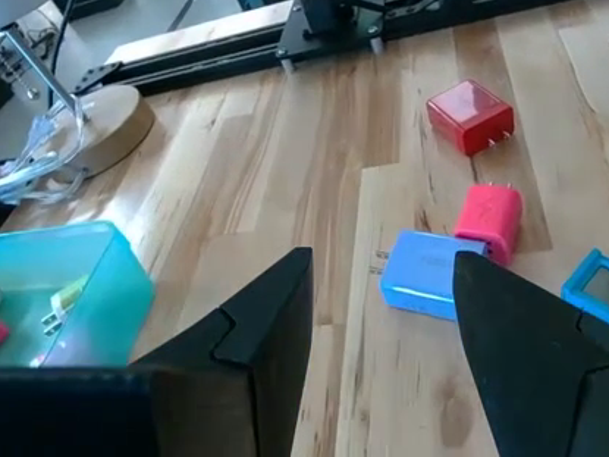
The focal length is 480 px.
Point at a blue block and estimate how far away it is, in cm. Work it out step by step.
Position in the image: (420, 265)
Endpoints: (422, 312), (439, 236)
Apparent size = sqrt((439 - 422)^2 + (312 - 236)^2) = 78 px
True size ≈ 4.8 cm
Distance from the camera = focal length * true size / apparent size = 480 * 4.8 / 78 = 29.5 cm
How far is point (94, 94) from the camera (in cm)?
57.1
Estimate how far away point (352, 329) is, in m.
0.303
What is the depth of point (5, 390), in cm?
3.6
